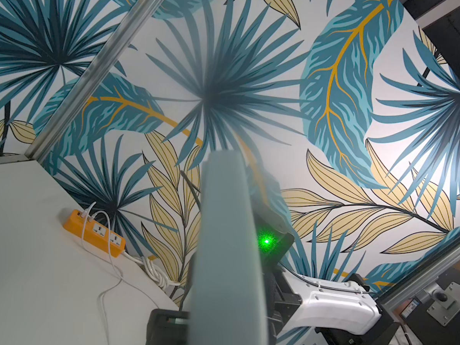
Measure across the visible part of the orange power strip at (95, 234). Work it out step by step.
True size ≈ 15.8 cm
Edges: (69, 218), (123, 251)
Size in pixels = √((123 − 69)² + (251 − 218)²) = 63 px
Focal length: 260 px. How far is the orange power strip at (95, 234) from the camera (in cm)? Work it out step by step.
Distance = focal length × true size / size in pixels = 260 × 15.8 / 63 = 65.2 cm
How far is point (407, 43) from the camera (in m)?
0.64
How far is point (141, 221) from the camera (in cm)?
80.3
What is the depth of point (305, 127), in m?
0.70
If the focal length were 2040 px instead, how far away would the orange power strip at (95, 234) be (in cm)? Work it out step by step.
Distance = focal length × true size / size in pixels = 2040 × 15.8 / 63 = 511.6 cm
